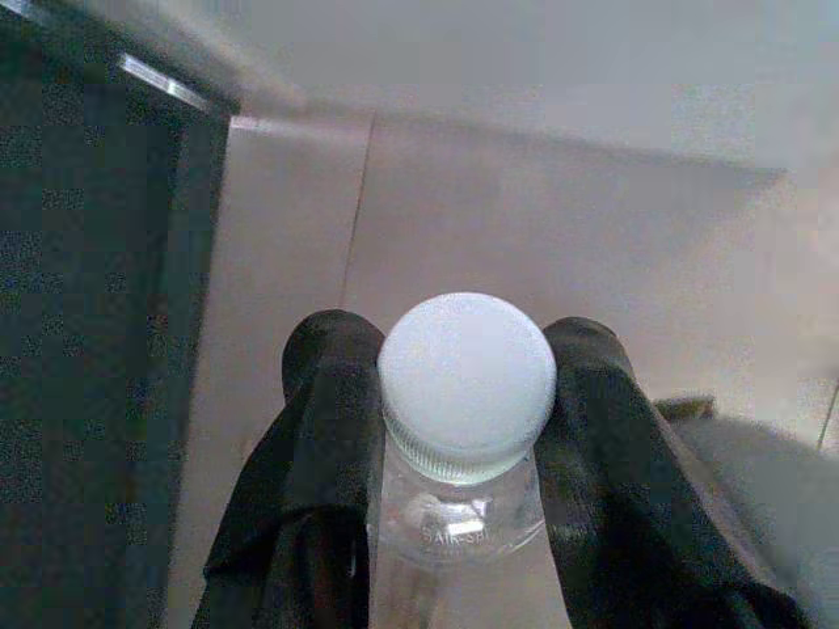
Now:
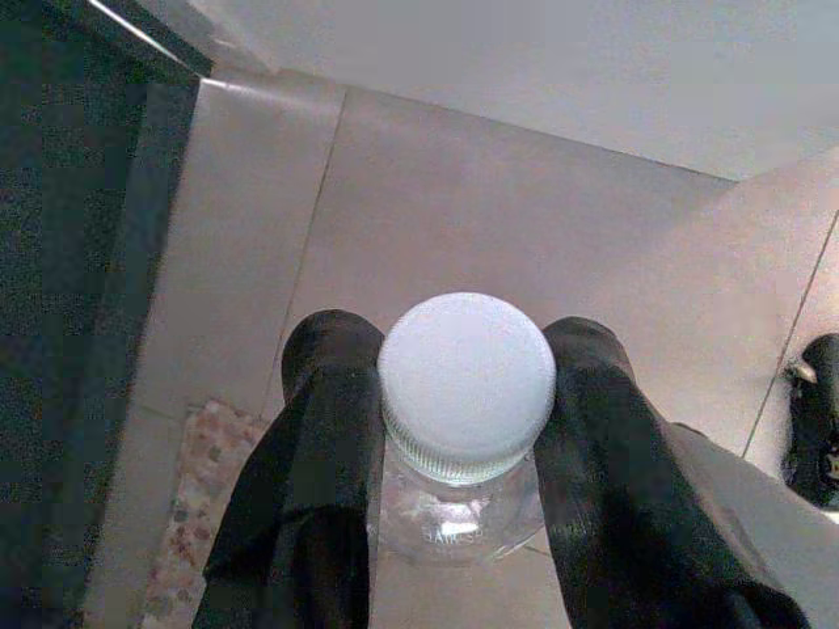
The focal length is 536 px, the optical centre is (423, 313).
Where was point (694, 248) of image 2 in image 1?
[744, 241]
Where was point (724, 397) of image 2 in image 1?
[791, 393]
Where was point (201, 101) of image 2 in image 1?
[231, 144]
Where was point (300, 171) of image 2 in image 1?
[334, 200]
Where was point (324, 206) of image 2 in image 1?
[360, 233]
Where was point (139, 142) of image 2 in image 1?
[177, 188]
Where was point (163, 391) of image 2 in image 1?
[219, 427]
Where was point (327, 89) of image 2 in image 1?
[353, 118]
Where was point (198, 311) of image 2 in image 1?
[246, 347]
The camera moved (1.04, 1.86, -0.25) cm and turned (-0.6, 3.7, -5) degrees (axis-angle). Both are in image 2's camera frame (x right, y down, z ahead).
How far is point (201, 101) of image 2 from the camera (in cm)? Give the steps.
In image 1: (231, 144)
Lens distortion: small
With the camera's turn undone = (231, 144) rotated by (0.6, -3.7, 5) degrees = (207, 115)
Parallax in y = 115 - 101 = 14 px
Pixels from centre = 115 - 313 = -198 px
Depth = (focal length * move down - pixels from centre * move ahead) / parallax = (536 * 1.86 - (-198) * (-0.25)) / 14 = (996.96 - 49.5) / 14 = 947.46 / 14 = 67.7 cm
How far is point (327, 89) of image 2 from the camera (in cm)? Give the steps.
In image 1: (353, 118)
Lens distortion: small
With the camera's turn undone = (353, 118) rotated by (0.6, -3.7, 5) degrees = (335, 103)
Parallax in y = 103 - 89 = 14 px
Pixels from centre = 103 - 313 = -210 px
Depth = (focal length * move down - pixels from centre * move ahead) / parallax = (536 * 1.86 - (-210) * (-0.25)) / 14 = (996.96 - 52.5) / 14 = 944.46 / 14 = 67.5 cm
